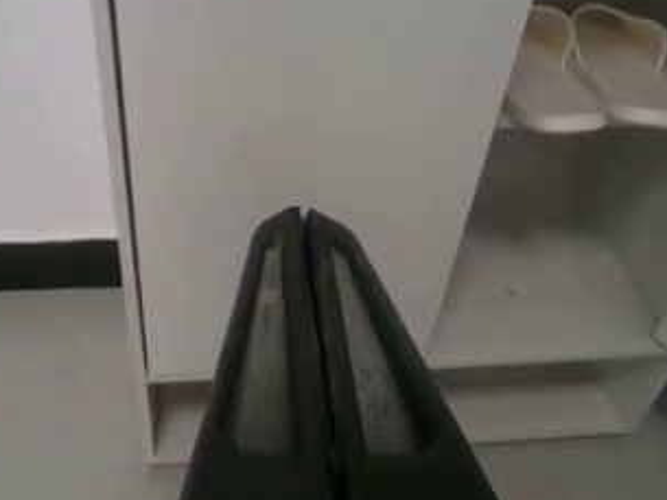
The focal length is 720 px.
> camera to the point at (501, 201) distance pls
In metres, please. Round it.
0.83
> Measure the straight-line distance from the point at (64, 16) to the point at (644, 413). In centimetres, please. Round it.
69
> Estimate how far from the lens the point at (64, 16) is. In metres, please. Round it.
0.64
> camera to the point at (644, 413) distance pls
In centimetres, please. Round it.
76
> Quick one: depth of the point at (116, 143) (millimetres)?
416
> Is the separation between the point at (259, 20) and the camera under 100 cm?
Yep
